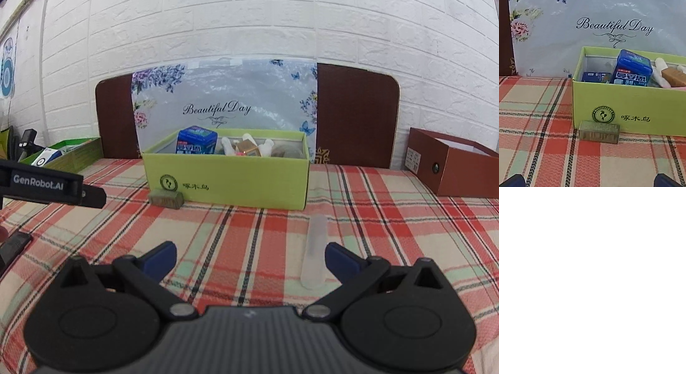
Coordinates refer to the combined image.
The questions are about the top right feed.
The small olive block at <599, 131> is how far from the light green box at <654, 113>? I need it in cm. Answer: 8.7cm or so.
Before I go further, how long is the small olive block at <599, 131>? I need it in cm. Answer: I make the small olive block at <599, 131> about 6.0cm.
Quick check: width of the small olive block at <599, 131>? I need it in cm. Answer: About 2.8cm.
